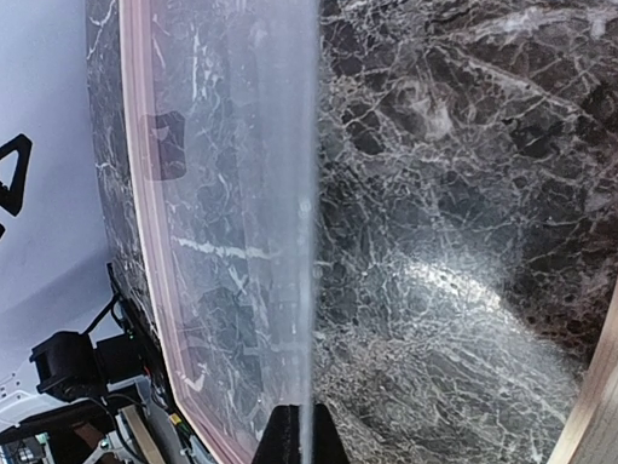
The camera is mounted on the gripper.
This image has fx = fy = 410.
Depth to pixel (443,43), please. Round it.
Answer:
10 centimeters from the camera.
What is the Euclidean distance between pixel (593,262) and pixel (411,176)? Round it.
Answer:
Best guess: 6 centimeters.
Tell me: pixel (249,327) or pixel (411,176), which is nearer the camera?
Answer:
pixel (411,176)
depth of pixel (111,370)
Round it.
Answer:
Approximately 48 centimeters.
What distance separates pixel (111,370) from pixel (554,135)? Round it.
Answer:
Around 55 centimeters, point to point.
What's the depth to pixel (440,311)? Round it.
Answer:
I'd say 12 centimeters.
